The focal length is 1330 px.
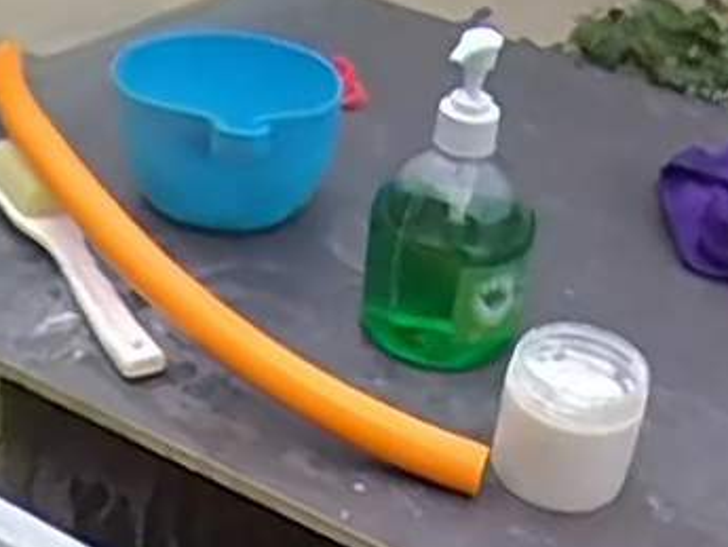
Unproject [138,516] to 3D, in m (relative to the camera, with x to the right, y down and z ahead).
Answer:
(-0.124, 0.133, 0.728)

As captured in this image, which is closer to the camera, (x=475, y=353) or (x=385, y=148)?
(x=475, y=353)

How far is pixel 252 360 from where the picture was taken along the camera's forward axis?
63.4cm

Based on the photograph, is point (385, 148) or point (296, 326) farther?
point (385, 148)

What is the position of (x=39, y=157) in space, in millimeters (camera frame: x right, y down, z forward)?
(-181, -64, 760)

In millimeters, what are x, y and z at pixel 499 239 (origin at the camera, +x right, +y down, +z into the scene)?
(71, -17, 702)

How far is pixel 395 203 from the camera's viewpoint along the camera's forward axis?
0.71 m

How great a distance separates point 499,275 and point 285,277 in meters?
0.15

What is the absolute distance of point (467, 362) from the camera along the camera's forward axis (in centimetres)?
70.2

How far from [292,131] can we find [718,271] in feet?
0.93

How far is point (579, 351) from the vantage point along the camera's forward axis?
2.083ft

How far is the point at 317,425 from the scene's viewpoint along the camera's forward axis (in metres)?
0.63

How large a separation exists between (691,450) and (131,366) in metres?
0.29

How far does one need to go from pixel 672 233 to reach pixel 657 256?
0.03 meters

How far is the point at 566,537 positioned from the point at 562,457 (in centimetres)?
3.7

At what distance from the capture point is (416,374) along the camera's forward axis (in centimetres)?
70.0

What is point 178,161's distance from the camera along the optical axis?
0.79 metres

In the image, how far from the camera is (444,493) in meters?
0.61

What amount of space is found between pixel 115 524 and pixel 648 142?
53.9 cm

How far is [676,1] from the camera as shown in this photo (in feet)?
6.08
